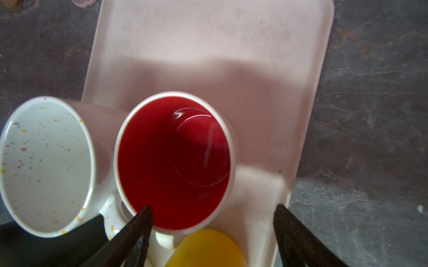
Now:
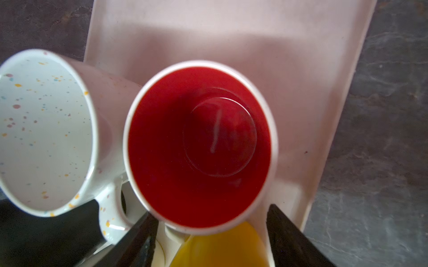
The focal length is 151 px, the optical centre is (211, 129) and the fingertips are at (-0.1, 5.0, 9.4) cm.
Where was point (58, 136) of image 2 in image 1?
[61, 170]
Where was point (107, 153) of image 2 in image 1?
[105, 178]
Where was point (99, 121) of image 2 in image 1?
[96, 152]
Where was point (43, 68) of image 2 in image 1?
[43, 112]
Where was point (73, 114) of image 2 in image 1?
[72, 148]
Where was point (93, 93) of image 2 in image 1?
[89, 127]
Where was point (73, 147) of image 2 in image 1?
[75, 178]
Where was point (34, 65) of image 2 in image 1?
[36, 110]
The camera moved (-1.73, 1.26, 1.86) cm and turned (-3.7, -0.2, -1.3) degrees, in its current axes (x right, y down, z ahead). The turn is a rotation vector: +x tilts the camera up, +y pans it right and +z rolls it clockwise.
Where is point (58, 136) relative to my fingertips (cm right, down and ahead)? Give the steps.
Same point in image 1: (61, 170)
Lens distortion: small, but non-square pixels can throw off triangulation
Estimated depth ≈ 12.0 cm
Right of the camera = (x − centre x) × depth ÷ focal length = (58 − 211) × 12.0 ÷ 151 = -12.2 cm
Down from the camera = (y − centre y) × depth ÷ focal length = (136 − 129) × 12.0 ÷ 151 = 0.6 cm
From the fingertips = (right, down, depth) − fingertips = (-12.2, 0.6, 12.0) − (-0.1, 5.0, 9.4) = (-12.1, -4.4, 2.6) cm
Between the fingers? no
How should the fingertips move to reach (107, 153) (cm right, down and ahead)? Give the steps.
Same point in image 1: (105, 178)
Lens distortion: small, but non-square pixels can throw off triangulation
Estimated depth ≈ 8.1 cm
Right of the camera = (x − centre x) × depth ÷ focal length = (107 − 211) × 8.1 ÷ 151 = -5.6 cm
Down from the camera = (y − centre y) × depth ÷ focal length = (153 − 129) × 8.1 ÷ 151 = 1.3 cm
From the fingertips = (right, down, depth) − fingertips = (-5.6, 1.3, 8.1) − (-0.1, 5.0, 9.4) = (-5.5, -3.7, -1.3) cm
Between the fingers? no
